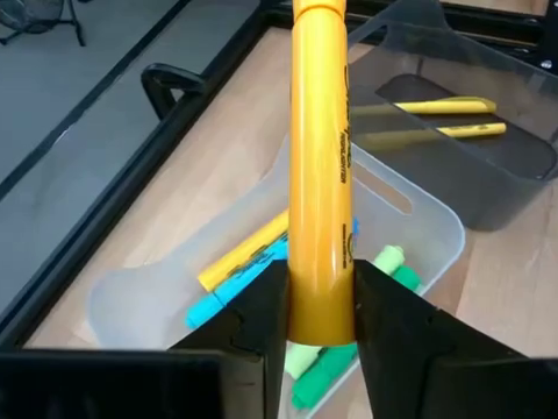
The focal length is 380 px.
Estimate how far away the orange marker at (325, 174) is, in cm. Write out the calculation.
True span ≈ 1.8 cm
Edges: (290, 174), (350, 174)
Apparent span = 350 - 290 = 60 px
Depth = focal length · true span / apparent span = 380 · 1.8 / 60 = 11.4 cm
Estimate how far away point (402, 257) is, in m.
0.27
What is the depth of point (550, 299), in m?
0.26
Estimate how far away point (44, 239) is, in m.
1.36
